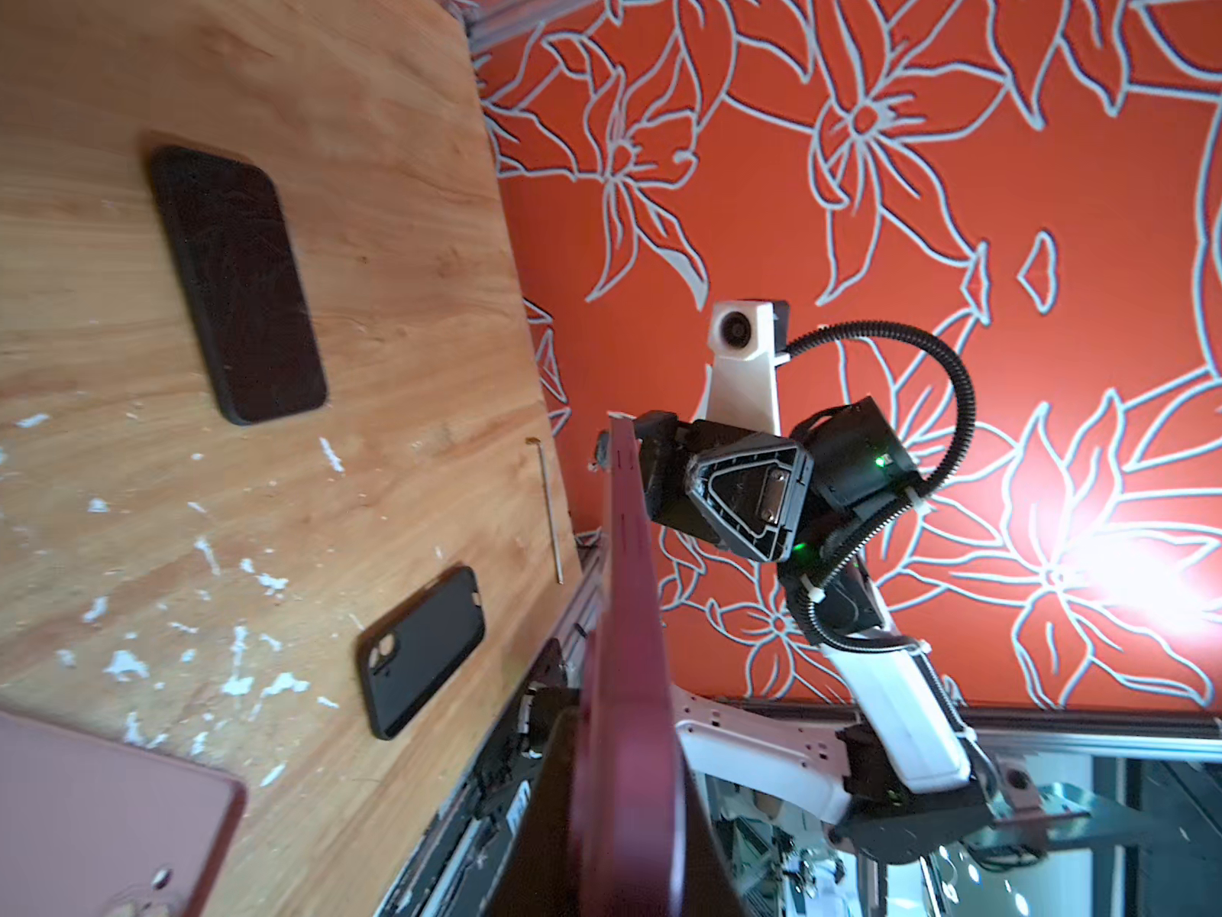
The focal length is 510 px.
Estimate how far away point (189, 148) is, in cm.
30.5
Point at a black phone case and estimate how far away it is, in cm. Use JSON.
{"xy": [434, 625], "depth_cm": 45.1}
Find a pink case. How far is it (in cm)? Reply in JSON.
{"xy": [17, 816], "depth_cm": 20.7}
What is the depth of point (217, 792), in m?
0.276
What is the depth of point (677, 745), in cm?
6.0
